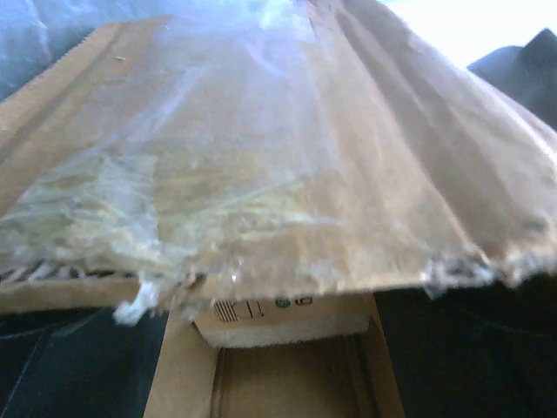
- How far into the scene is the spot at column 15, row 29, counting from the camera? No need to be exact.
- 10 centimetres
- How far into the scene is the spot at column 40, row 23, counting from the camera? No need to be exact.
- 11 centimetres
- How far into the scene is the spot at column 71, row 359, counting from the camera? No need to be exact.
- 7 centimetres
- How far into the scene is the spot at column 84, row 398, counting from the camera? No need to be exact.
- 8 centimetres
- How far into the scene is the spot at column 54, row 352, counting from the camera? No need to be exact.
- 7 centimetres
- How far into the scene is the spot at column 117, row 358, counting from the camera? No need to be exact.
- 9 centimetres
